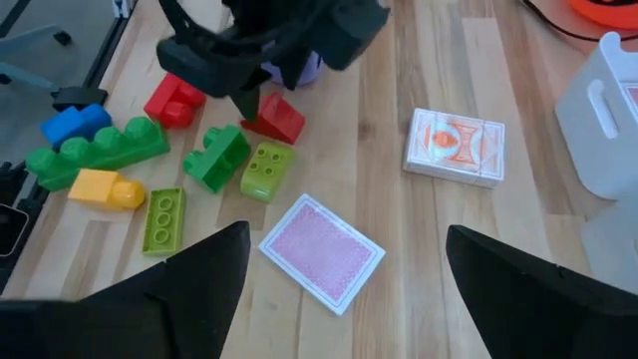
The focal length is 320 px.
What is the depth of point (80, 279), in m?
0.30
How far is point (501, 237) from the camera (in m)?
0.30
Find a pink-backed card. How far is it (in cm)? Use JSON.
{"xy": [321, 252], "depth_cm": 27.9}
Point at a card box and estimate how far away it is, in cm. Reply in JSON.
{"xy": [456, 149], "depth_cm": 31.7}
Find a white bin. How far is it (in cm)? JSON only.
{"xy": [608, 111], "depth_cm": 27.9}
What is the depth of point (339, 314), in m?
0.26
